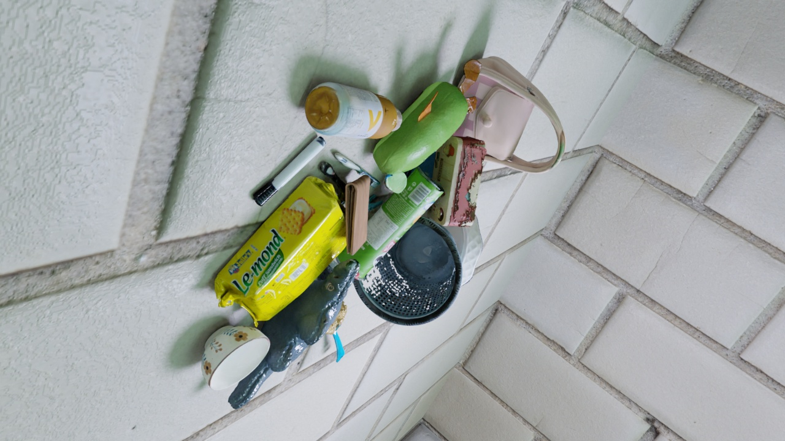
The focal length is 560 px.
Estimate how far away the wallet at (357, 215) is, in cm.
90.7
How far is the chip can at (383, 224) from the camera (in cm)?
105.1
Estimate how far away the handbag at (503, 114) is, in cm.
106.8
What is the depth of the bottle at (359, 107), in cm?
78.8
